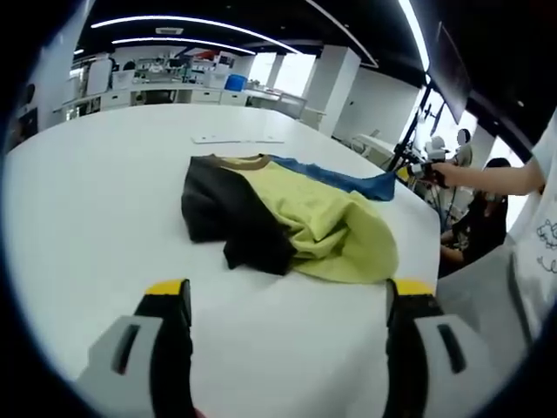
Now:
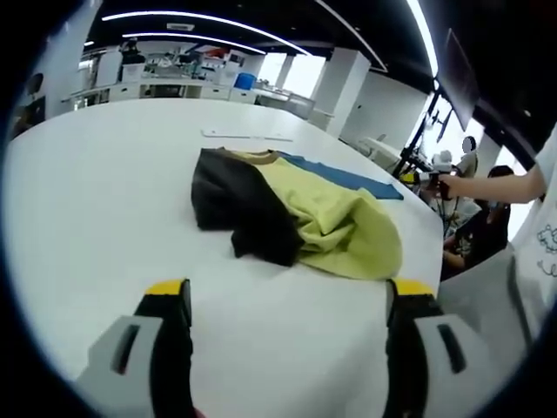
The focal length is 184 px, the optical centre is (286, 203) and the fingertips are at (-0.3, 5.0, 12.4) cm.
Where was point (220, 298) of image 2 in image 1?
[216, 309]
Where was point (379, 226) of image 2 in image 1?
[372, 229]
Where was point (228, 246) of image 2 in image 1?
[221, 258]
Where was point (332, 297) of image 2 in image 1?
[329, 303]
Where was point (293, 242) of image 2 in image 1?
[286, 251]
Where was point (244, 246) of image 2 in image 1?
[238, 257]
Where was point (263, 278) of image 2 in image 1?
[258, 288]
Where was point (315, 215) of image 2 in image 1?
[307, 222]
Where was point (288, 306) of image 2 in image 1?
[284, 315]
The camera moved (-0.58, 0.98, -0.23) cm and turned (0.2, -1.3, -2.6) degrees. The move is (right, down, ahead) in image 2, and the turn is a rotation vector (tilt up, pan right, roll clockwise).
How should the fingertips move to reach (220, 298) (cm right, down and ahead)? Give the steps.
Match in image 1: (216, 309)
Lens distortion: too large to triangulate
Estimated depth ≈ 13.9 cm
Right of the camera ≈ -5.8 cm
Down from the camera ≈ 8.4 cm
From the fingertips = (right, down, depth) − fingertips = (-5.8, 8.4, 13.9) − (-0.3, 5.0, 12.4) = (-5.5, 3.4, 1.5) cm
Between the fingers? no
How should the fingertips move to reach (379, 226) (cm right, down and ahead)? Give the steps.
Match in image 1: (372, 229)
Lens distortion: small
Corrected for the turn = (372, 229) rotated by (-0.2, 1.3, 2.6) degrees = (376, 234)
Disparity in y = 234 − 226 = 8 px, too small to triangulate
Estimated depth ≈ 20.5 cm
Right of the camera ≈ 11.5 cm
Down from the camera ≈ 2.9 cm
From the fingertips = (right, down, depth) − fingertips = (11.5, 2.9, 20.5) − (-0.3, 5.0, 12.4) = (11.8, -2.1, 8.1) cm
Between the fingers? no
